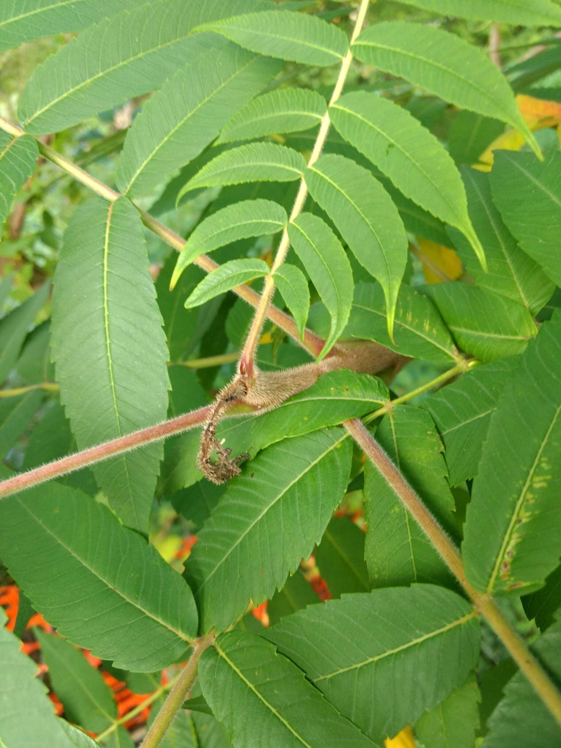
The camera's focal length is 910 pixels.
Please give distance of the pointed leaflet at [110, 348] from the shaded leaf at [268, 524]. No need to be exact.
3 inches
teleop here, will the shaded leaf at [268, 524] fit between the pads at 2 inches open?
yes
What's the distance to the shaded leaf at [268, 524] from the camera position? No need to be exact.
11 inches
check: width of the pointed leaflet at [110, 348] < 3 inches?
yes
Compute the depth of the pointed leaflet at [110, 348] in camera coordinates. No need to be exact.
12 inches
